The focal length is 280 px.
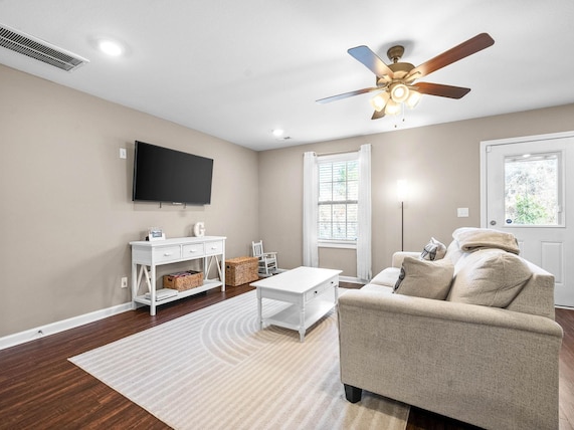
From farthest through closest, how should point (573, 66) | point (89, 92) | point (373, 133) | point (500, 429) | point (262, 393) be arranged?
1. point (373, 133)
2. point (89, 92)
3. point (573, 66)
4. point (262, 393)
5. point (500, 429)

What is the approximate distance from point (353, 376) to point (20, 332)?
9.76ft

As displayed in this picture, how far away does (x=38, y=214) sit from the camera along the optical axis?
268 centimetres

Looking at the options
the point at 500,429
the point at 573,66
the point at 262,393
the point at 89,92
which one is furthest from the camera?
the point at 89,92

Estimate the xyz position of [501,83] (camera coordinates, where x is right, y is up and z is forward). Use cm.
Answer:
(219, 134, 290)

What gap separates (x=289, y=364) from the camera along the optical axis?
2178 millimetres

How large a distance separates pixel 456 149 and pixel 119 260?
4.75 m

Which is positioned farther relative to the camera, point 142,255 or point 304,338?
point 142,255

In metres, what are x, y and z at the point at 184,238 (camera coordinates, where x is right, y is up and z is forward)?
(-1.47, -0.34, 4.01)

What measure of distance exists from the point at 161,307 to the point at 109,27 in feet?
9.68

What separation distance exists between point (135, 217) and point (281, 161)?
2908 millimetres

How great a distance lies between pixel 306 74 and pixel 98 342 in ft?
10.4

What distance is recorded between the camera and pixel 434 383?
148 cm

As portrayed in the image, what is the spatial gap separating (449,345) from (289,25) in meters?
2.24

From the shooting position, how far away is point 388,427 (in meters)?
1.52

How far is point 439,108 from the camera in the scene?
355 cm

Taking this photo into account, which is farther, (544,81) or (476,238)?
(544,81)

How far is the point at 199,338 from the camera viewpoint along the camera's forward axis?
263 centimetres

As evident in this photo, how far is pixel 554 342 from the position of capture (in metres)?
1.26

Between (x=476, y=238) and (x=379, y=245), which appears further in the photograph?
(x=379, y=245)

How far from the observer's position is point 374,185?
4.66 meters

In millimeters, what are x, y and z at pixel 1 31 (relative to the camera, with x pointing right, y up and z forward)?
(-2052, 1319, 1992)

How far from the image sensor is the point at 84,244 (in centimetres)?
302
